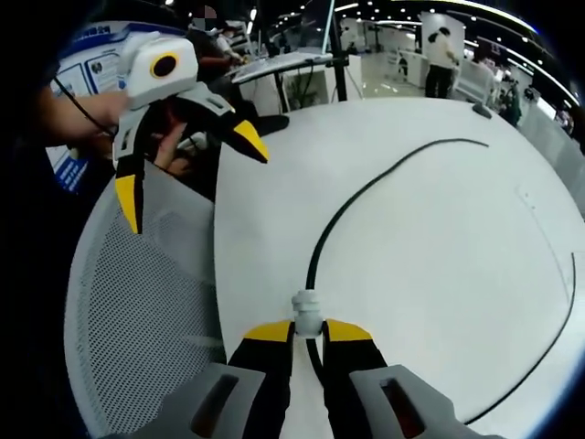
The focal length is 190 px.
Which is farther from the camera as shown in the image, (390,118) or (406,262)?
(390,118)

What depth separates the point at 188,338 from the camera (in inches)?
6.86

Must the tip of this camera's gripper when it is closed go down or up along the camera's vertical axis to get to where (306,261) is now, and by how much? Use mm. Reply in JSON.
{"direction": "up", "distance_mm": 24}

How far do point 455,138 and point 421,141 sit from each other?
12.3cm

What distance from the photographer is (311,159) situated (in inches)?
12.61

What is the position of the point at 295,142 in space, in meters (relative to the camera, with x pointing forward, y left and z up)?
(0.361, 0.011, 0.171)

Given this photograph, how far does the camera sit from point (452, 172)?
0.26m

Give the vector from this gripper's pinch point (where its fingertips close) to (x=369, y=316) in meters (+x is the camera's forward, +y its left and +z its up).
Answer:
(0.044, -0.064, -0.027)

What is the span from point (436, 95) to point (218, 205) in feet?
11.80

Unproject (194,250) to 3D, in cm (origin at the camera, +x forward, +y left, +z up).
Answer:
(24.2, 15.0, -3.2)

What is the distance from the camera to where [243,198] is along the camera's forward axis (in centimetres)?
29.3

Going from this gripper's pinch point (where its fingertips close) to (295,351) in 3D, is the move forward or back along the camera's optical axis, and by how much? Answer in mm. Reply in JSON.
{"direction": "forward", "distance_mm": 36}

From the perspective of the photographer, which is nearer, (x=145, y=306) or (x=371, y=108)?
(x=145, y=306)

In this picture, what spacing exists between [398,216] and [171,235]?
0.996 feet

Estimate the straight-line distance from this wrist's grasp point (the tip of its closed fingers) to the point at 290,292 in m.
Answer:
0.07

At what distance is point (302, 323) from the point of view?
111 millimetres

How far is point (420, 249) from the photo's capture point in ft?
0.65

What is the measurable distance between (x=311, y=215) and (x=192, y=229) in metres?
0.17

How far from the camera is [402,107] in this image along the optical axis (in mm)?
418

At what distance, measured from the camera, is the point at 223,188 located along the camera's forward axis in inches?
12.55

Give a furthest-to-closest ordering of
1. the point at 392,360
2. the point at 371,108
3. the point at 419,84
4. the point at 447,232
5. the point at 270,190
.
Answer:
1. the point at 419,84
2. the point at 371,108
3. the point at 270,190
4. the point at 447,232
5. the point at 392,360

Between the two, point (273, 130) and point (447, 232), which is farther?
point (273, 130)

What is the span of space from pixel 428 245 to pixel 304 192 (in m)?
0.18

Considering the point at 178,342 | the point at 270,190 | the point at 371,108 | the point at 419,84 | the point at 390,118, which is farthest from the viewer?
the point at 419,84

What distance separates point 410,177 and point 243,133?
248mm

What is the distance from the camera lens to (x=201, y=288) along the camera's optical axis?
0.728ft

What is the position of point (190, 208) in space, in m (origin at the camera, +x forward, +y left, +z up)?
(0.262, 0.170, 0.030)
